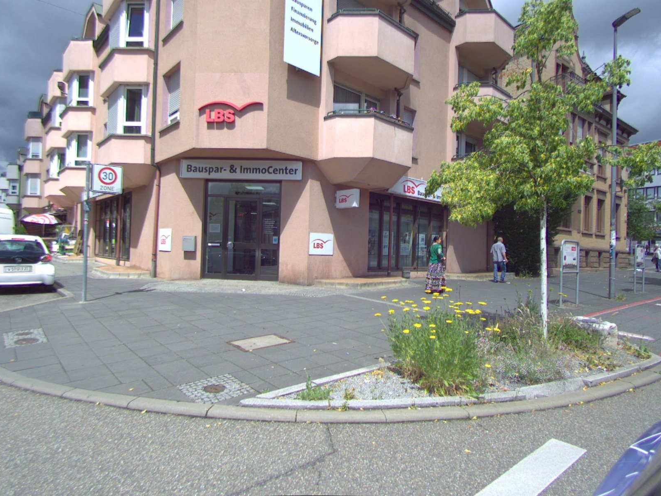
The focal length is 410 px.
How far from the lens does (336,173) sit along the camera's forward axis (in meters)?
12.2

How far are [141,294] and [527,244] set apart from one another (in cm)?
1619

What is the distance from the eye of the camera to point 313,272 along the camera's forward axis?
39.7 feet

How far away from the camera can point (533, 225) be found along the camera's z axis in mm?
18580

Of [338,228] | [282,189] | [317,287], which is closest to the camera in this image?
[317,287]

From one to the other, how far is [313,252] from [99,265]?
1034 cm

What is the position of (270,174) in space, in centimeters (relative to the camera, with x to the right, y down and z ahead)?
(-175, -206, 1186)

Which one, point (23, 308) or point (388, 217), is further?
point (388, 217)

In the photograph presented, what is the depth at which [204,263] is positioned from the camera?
482 inches

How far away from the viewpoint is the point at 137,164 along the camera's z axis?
42.9ft

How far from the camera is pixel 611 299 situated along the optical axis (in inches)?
468

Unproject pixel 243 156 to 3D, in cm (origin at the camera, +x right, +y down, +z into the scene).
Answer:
(-260, -260, 1204)

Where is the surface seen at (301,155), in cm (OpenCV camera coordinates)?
(-83, -252, 1155)

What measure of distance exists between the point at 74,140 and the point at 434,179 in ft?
62.2

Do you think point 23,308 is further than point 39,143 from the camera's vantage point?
No

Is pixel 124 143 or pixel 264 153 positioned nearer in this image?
pixel 264 153

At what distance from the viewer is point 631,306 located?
417 inches

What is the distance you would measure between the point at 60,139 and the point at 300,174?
18.0m

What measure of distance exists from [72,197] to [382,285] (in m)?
16.9

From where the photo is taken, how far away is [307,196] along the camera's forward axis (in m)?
12.0

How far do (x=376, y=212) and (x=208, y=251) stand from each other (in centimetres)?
600

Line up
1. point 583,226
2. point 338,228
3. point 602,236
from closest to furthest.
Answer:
point 338,228 < point 583,226 < point 602,236

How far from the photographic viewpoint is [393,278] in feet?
42.8
